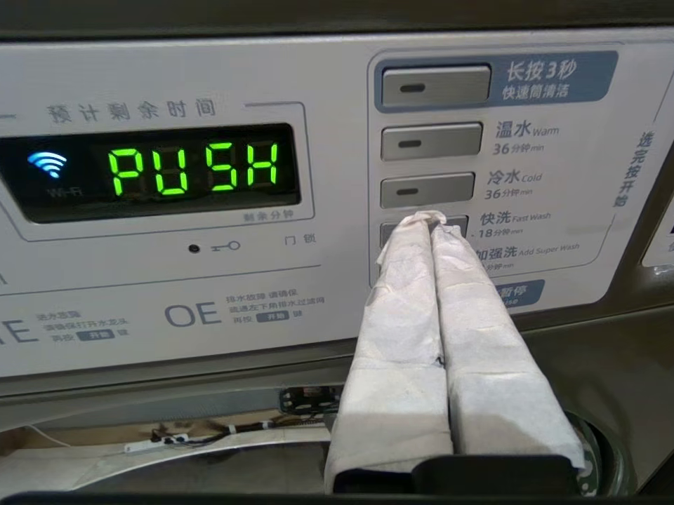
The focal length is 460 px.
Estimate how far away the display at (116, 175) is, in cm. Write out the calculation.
Actual size ≈ 6.8 cm
Edges: (3, 181), (296, 166)
Size in the image = √((296 - 3)² + (181 - 166)²) = 293 px
Depth = focal length × actual size / size in the image = 460 × 6.8 / 293 = 10.7 cm
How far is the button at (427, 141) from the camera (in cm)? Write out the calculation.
Actual size ≈ 2.5 cm
Edges: (382, 144), (480, 138)
Size in the image = √((480 - 382)² + (144 - 138)²) = 98 px
Depth = focal length × actual size / size in the image = 460 × 2.5 / 98 = 11.7 cm
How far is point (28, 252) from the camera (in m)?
0.121
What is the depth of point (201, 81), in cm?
9.8
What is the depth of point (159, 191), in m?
0.115
